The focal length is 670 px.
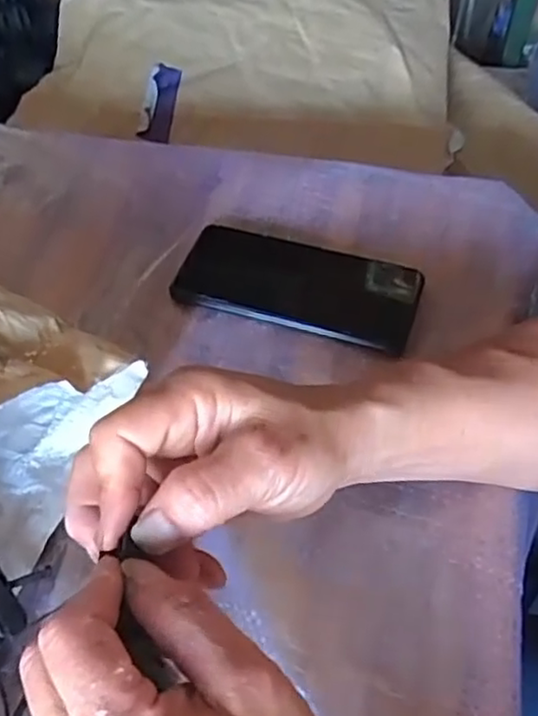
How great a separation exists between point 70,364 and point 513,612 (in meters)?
0.261

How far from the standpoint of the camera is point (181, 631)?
21.0 cm

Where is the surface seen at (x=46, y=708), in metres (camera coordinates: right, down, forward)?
(-0.071, 0.112, 0.202)

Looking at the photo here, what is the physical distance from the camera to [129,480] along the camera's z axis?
0.248 metres

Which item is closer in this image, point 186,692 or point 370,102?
point 186,692

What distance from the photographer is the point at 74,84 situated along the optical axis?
2.527 ft

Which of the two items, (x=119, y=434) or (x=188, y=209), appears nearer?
(x=119, y=434)

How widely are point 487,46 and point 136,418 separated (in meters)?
1.194

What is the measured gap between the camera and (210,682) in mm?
199

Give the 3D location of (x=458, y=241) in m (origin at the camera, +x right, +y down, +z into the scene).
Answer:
(0.136, -0.083, 0.500)

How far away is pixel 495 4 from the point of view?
3.727 ft

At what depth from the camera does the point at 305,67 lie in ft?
2.740

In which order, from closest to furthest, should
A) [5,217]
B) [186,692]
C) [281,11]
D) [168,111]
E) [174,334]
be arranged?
[186,692], [174,334], [5,217], [168,111], [281,11]

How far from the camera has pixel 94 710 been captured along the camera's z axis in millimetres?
184

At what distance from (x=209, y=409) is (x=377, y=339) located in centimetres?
19.6

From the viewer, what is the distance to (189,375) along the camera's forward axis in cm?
27.0

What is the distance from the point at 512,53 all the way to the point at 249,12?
0.501m

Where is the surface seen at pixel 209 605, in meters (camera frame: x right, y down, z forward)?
(-0.020, 0.084, 0.219)

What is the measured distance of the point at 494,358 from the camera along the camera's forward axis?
1.133 feet

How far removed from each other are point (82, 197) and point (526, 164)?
60.5 centimetres

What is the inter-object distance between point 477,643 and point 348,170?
1.217 ft

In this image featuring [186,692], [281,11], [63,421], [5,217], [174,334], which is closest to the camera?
[186,692]

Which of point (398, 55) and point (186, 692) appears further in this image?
point (398, 55)
